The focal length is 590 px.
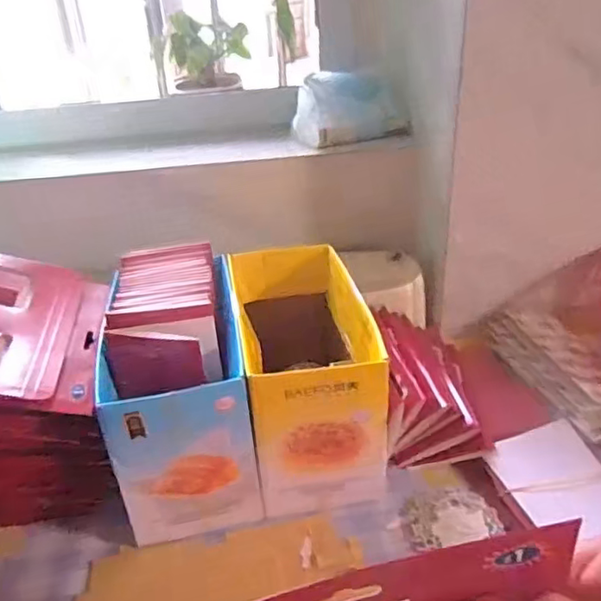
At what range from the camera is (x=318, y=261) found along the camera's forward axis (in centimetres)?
64.1

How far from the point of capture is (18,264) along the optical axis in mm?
573

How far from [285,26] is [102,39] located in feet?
1.067

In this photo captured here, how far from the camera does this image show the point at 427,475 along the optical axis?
54.9 cm

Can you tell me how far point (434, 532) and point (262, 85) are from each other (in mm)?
847

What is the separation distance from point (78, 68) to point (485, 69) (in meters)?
0.729

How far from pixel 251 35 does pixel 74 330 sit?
0.716 metres

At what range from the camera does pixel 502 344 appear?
701mm

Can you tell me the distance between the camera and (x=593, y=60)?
0.622 meters

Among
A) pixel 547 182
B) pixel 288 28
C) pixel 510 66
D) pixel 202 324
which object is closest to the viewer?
pixel 202 324

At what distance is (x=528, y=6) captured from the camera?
586 mm

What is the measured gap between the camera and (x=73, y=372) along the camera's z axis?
474mm

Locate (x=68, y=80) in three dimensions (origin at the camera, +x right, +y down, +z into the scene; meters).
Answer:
(-0.401, -0.380, 1.014)

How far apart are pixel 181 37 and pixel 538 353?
2.203 feet

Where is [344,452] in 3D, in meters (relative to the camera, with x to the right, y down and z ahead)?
(0.036, 0.127, 0.488)

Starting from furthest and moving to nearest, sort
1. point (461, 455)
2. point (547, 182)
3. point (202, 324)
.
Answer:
point (547, 182)
point (461, 455)
point (202, 324)

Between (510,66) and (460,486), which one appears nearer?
(460,486)

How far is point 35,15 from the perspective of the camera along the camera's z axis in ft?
3.129

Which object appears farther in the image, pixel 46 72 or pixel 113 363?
pixel 46 72

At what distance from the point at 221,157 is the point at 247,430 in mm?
503

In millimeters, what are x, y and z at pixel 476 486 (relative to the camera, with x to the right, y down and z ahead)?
(160, 170, 534)

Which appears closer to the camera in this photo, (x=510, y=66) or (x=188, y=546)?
(x=188, y=546)

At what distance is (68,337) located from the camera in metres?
0.512
